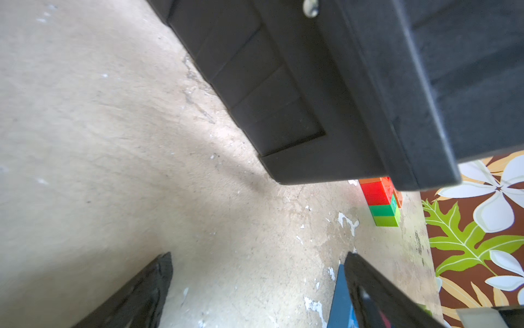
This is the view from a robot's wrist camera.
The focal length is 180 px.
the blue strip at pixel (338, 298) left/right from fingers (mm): 79 to the right
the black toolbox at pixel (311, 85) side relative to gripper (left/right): right
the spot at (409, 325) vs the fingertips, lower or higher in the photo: lower
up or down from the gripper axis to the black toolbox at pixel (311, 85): up
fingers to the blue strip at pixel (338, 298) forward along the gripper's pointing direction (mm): 44
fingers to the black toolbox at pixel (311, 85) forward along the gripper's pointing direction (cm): 3.7
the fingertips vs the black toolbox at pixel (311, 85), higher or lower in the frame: lower
